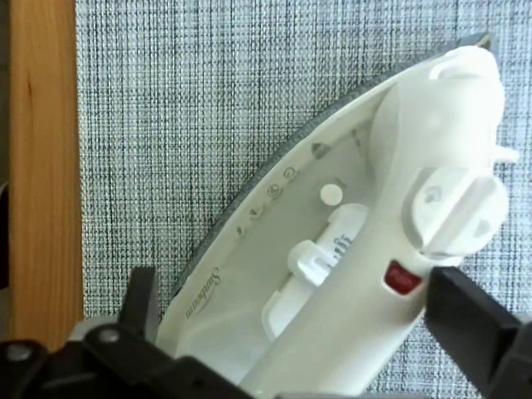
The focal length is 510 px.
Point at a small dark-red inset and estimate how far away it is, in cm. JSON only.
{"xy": [402, 278], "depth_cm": 16.4}
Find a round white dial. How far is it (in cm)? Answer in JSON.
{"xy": [458, 211], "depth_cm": 16.0}
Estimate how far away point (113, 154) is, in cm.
27.9
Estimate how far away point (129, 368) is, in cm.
10.2
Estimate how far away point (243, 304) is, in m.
0.239
